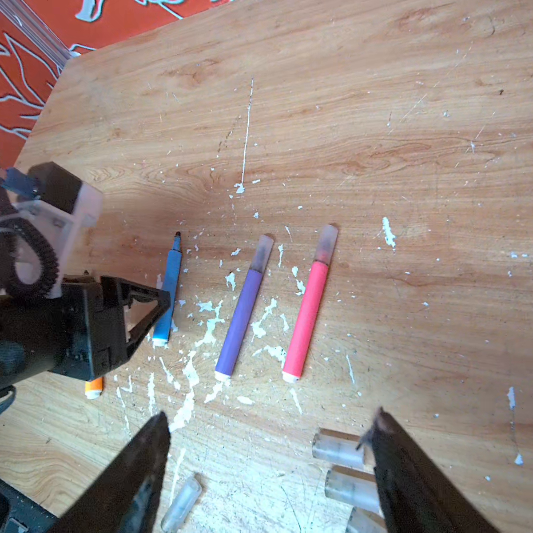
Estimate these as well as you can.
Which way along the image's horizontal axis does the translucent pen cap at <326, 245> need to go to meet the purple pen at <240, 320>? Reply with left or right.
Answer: left
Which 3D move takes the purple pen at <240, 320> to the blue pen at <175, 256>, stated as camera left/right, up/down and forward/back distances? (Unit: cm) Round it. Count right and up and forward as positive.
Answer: (-8, 6, 7)
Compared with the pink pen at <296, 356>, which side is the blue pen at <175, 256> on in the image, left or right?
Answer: left
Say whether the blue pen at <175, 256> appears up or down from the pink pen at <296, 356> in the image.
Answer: up
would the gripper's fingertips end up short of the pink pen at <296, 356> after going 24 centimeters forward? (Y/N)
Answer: N
